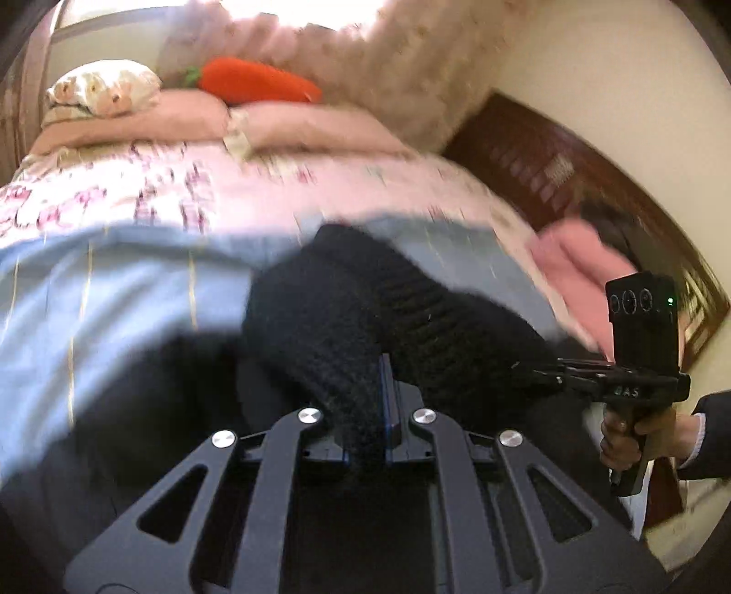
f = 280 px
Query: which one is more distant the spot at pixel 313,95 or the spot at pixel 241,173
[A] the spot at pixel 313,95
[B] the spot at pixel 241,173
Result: A
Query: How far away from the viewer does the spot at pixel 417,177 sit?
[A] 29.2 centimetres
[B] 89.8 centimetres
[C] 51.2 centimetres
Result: B
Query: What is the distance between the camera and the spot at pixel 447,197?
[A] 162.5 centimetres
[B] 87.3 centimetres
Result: B
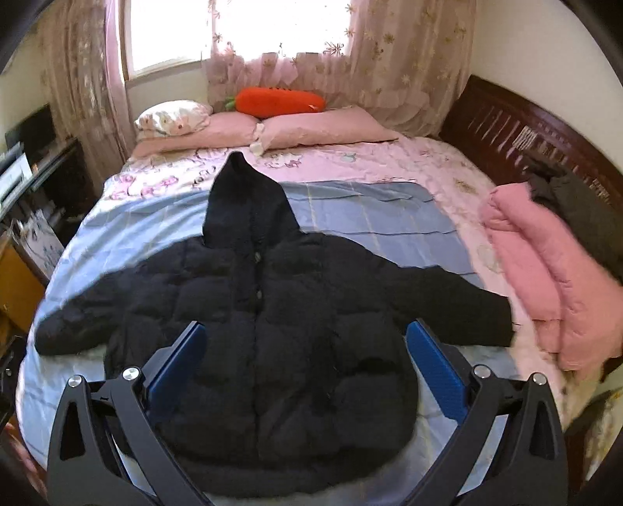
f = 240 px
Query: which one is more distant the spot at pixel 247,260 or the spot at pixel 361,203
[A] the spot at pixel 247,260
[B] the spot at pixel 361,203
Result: B
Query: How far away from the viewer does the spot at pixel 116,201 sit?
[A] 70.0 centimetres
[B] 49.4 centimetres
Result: A
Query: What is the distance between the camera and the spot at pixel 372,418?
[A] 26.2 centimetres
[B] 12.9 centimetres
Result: A
